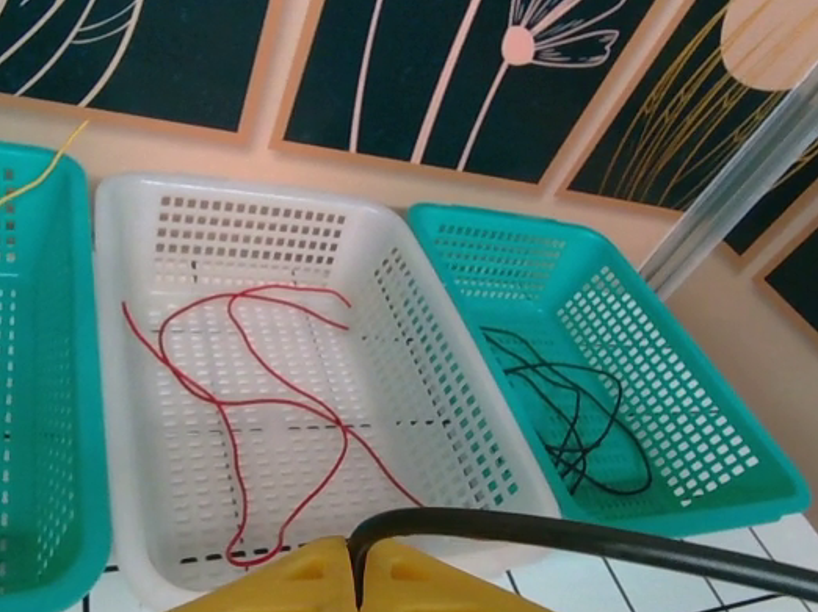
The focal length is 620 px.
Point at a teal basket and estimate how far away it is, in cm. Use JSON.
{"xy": [549, 282], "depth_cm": 71.3}
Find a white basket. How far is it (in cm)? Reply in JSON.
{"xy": [405, 376], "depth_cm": 51.9}
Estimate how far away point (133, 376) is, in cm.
46.9
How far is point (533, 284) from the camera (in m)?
0.713
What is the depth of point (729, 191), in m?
0.772
